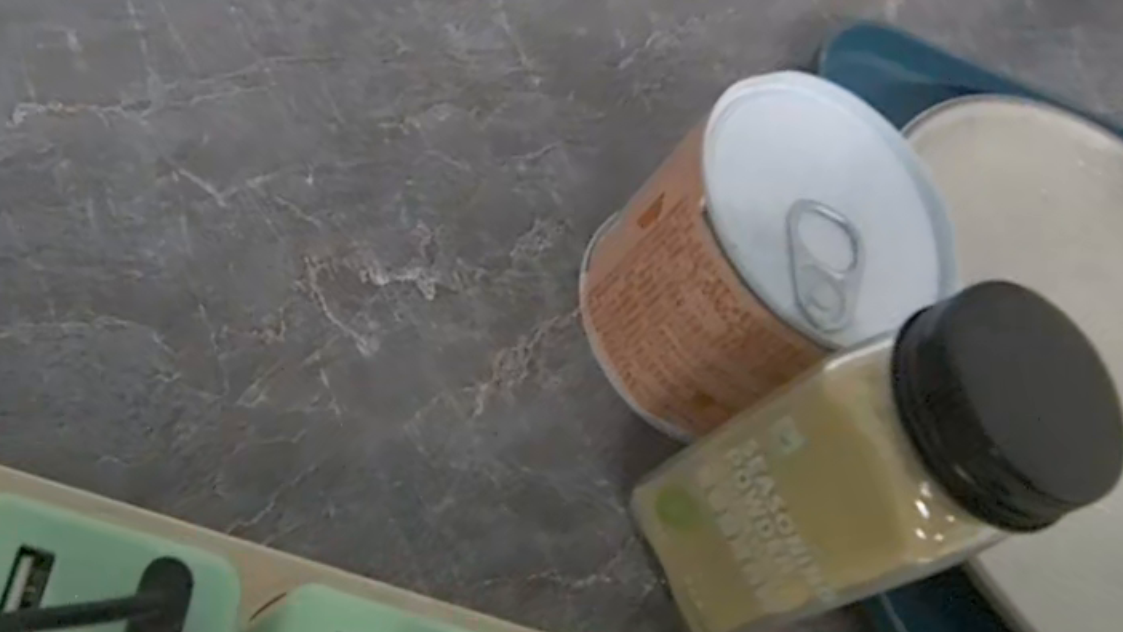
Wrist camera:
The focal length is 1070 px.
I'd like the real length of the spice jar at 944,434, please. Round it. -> 0.10 metres
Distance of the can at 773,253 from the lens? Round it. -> 0.25 metres
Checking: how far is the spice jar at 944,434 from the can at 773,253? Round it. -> 0.07 metres
